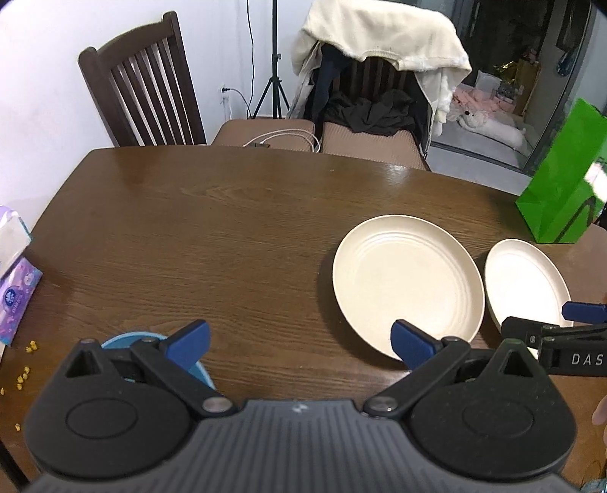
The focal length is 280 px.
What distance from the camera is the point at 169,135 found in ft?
2.651

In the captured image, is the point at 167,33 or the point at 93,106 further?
the point at 167,33

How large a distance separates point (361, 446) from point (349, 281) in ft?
0.940

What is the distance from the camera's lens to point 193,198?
16.42 inches

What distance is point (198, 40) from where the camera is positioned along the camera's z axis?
0.860 metres

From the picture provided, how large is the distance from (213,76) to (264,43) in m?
0.353

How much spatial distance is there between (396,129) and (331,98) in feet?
0.952

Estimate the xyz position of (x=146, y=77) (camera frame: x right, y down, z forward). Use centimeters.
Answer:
(-44.9, -50.4, 61.2)

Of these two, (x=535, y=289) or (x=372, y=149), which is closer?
(x=535, y=289)

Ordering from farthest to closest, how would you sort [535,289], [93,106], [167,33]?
[167,33], [93,106], [535,289]

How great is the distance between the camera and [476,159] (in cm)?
185.7

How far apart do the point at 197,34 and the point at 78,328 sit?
113.5 centimetres

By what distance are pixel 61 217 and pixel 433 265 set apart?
64.0cm

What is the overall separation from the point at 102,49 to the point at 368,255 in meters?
0.732

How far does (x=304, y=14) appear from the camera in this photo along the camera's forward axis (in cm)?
106.3

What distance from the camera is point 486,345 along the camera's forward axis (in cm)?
29.6

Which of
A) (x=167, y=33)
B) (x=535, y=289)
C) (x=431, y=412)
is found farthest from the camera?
(x=167, y=33)

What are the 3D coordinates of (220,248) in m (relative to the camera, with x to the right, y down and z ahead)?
(-0.108, -0.005, 0.366)

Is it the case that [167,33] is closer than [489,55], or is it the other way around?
[167,33]

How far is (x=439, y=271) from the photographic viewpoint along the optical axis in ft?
1.135

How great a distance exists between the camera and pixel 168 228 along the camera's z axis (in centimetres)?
38.2

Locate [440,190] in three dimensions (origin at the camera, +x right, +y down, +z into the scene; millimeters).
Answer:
(247, -109, 455)

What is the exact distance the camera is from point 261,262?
356 mm
